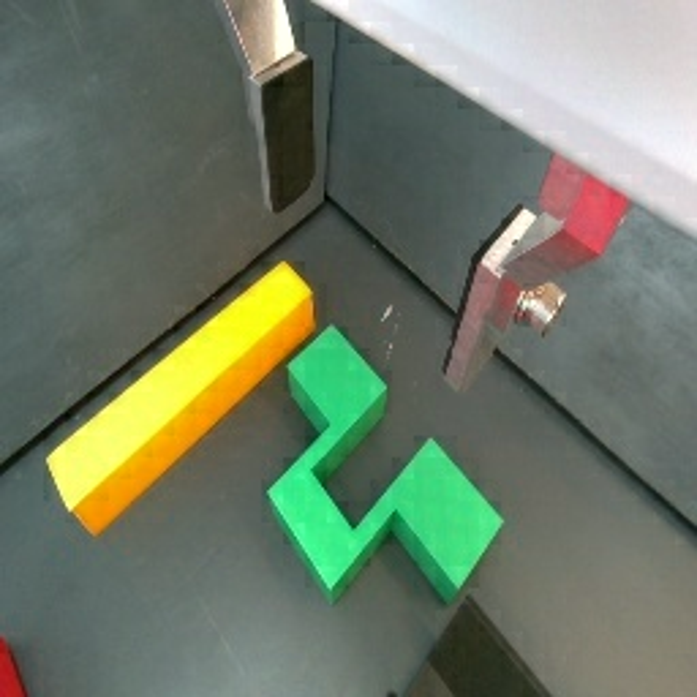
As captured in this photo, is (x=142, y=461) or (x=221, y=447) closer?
(x=142, y=461)

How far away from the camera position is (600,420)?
318mm

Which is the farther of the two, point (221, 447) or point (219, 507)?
point (221, 447)

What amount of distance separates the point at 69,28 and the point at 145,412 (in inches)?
7.60

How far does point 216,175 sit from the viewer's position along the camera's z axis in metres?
0.38

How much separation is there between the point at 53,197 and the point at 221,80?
0.15 m

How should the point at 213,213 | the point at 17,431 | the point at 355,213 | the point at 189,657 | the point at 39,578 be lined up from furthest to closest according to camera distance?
the point at 355,213
the point at 213,213
the point at 17,431
the point at 39,578
the point at 189,657

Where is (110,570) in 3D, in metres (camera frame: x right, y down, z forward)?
(-0.151, 0.108, 0.278)

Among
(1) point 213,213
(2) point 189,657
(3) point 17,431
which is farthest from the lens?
(1) point 213,213

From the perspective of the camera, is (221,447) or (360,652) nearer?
(360,652)

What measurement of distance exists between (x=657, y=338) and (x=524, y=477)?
4.32 inches

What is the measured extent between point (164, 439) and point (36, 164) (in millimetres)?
172

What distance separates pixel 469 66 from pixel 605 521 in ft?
1.00

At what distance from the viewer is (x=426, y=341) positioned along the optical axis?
1.194 ft

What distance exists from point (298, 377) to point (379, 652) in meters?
0.14

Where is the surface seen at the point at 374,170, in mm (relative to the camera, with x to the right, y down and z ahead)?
(33, -131, 409)

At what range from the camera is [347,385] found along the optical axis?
30.8 centimetres

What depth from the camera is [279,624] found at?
0.867 feet

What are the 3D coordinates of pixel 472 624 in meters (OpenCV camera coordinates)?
(0.073, 0.113, 0.233)

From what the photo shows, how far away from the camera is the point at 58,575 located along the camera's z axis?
0.28 metres

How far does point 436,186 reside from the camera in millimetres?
372

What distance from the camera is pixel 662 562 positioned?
0.28 m

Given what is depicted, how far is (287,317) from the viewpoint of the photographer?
33.2 cm
